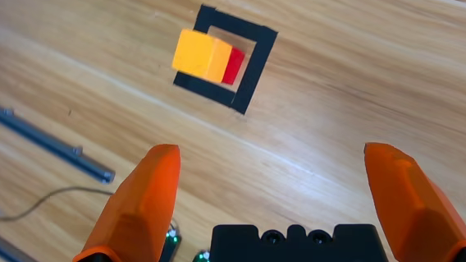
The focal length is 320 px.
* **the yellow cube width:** 5.2 centimetres
